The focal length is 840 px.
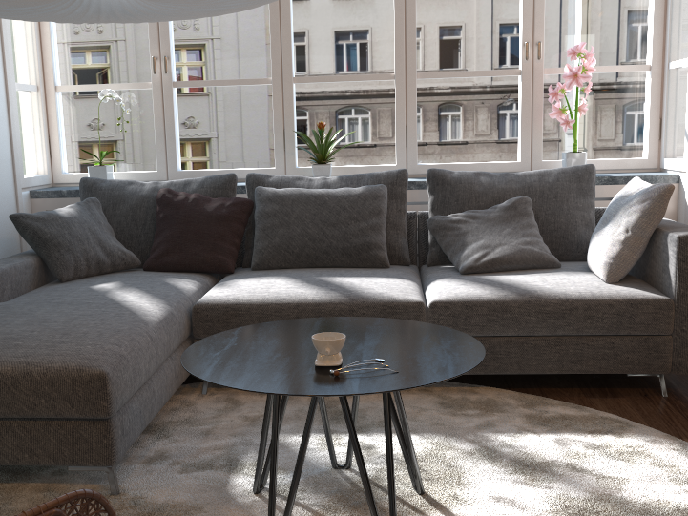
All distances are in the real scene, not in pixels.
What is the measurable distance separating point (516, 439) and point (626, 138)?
52.0 metres

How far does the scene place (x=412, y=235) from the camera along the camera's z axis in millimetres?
4278

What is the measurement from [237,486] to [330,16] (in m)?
59.2

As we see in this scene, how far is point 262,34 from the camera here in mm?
59356

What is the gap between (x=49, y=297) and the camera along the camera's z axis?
11.3ft

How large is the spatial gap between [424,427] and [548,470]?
0.54 meters

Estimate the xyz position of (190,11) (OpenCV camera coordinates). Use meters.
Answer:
(-0.47, -0.75, 2.57)

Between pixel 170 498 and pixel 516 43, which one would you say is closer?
pixel 170 498

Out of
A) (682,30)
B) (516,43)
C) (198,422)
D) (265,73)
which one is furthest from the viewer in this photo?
(265,73)

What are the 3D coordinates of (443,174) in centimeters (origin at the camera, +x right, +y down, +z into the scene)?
(49, -41, 421)

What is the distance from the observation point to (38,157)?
68.8 ft

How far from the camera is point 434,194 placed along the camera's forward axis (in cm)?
419

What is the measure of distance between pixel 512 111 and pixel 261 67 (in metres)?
17.6

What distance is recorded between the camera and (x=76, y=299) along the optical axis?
335 centimetres

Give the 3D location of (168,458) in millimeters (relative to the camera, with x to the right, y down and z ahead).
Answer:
(-590, 674, 2798)

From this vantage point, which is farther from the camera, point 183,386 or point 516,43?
point 516,43

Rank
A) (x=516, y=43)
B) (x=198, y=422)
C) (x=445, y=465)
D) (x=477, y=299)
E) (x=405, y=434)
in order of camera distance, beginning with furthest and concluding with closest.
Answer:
(x=516, y=43) > (x=477, y=299) > (x=198, y=422) > (x=445, y=465) > (x=405, y=434)

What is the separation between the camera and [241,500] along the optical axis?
8.07ft

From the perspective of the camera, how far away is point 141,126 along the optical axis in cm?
6177

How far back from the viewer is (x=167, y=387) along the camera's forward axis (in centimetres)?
308

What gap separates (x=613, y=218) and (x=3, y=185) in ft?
9.76

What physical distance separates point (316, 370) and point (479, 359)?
0.44 meters

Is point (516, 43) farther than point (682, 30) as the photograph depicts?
Yes
